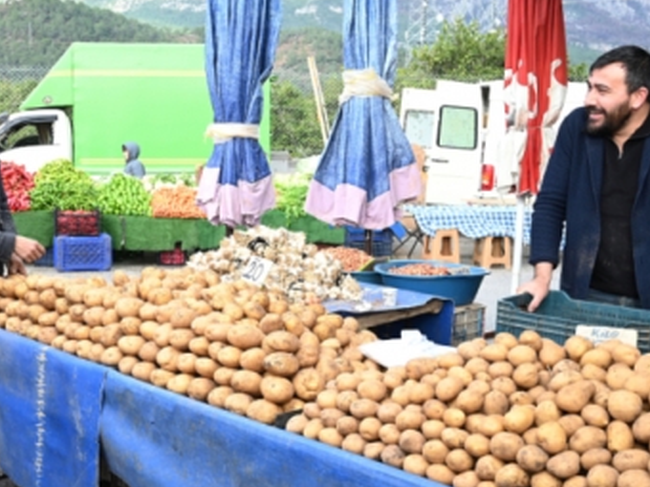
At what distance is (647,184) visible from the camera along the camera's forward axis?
3657 millimetres

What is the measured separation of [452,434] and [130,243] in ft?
28.9

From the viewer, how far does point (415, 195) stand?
625 cm

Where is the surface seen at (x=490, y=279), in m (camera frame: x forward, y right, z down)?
(10.73, 2.15, 0.47)

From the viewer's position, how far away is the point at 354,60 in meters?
6.05

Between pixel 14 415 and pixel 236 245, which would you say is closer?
pixel 14 415

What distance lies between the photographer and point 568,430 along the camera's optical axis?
7.41 ft

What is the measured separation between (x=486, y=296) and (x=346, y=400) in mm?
7056

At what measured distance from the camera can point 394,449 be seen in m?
2.36

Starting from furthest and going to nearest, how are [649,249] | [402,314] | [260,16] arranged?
[260,16]
[402,314]
[649,249]

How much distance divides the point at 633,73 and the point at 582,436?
1970 millimetres

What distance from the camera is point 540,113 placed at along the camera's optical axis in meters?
6.04

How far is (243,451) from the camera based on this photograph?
2644 millimetres

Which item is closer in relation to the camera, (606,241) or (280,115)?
(606,241)

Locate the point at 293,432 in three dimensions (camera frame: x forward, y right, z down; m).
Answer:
(2.59, -0.11, 0.62)

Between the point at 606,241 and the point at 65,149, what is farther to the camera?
the point at 65,149

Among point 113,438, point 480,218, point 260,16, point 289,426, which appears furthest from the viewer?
point 480,218

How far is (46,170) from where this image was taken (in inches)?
417

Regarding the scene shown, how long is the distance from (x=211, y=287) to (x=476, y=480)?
1.83 m

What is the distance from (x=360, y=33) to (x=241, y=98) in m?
1.03

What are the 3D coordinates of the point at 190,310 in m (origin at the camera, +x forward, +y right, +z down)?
(3.33, -0.58, 0.29)

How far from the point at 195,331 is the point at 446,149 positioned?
11996 mm

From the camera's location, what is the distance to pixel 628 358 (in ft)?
8.37
